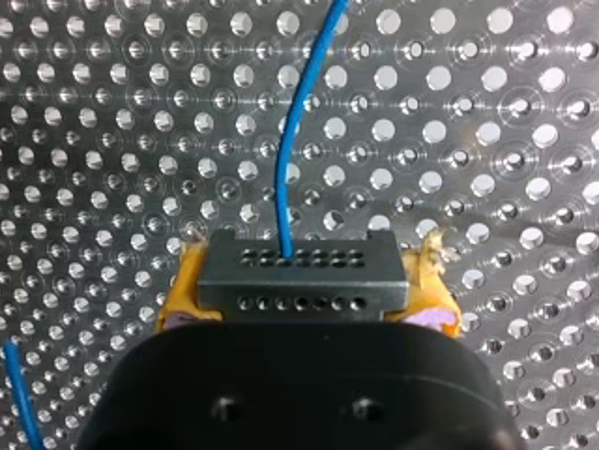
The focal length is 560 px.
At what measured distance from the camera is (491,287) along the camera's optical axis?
23.3cm

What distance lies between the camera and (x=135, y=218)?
0.276 metres

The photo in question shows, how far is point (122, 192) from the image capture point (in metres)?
0.273

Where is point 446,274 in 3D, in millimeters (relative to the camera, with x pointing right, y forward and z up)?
(62, 237, -21)

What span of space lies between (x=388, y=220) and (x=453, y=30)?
7.8 cm

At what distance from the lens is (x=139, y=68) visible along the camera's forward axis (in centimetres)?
24.9

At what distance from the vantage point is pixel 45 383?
33.3cm

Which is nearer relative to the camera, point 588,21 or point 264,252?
point 264,252

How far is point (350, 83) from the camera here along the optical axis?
0.735ft

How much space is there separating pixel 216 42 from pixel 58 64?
0.263 feet

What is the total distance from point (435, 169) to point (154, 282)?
0.150 meters

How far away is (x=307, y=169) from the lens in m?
0.241

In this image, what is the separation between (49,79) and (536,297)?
0.239 meters

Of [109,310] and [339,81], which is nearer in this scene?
[339,81]

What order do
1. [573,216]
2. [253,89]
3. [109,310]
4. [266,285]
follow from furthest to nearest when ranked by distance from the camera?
[109,310] > [253,89] > [573,216] > [266,285]

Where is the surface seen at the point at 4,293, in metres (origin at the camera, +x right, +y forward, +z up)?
(-0.167, 0.319, -0.039)

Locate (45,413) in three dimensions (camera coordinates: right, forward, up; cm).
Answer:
(-15.5, 34.2, -11.5)

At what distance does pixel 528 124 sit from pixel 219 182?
13.1cm

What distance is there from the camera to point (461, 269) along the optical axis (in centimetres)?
23.5

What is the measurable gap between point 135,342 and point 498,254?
0.627 ft

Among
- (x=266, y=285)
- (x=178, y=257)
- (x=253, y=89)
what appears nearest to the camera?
(x=266, y=285)

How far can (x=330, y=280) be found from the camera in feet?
0.397
